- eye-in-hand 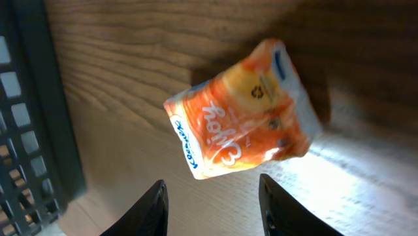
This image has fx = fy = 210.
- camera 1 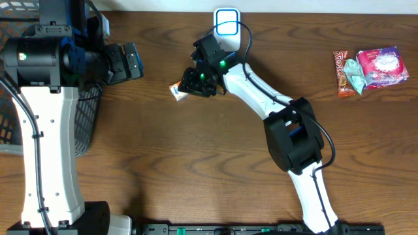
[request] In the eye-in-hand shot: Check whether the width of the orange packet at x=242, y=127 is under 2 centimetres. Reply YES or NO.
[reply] NO.
